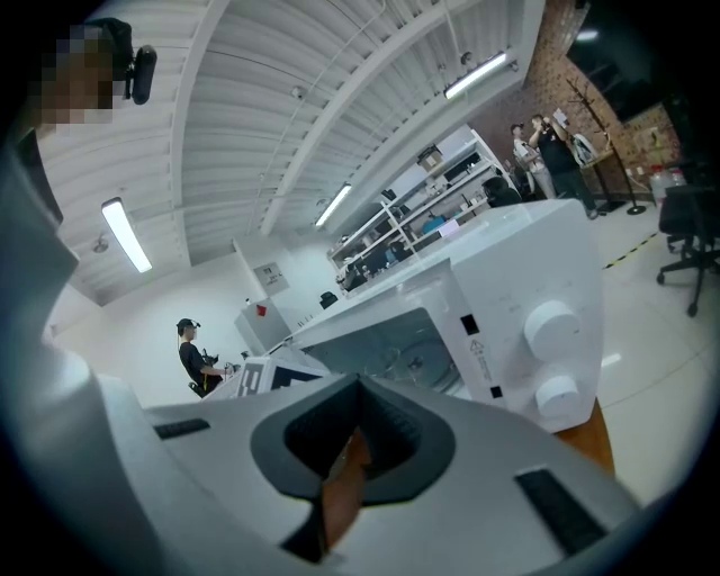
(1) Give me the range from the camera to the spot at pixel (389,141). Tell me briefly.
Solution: It's roughly 2.5 metres from the lens.
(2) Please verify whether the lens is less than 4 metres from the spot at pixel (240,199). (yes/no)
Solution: Yes
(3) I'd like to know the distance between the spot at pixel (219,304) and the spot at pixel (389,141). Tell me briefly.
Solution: Around 4.0 metres, point to point.
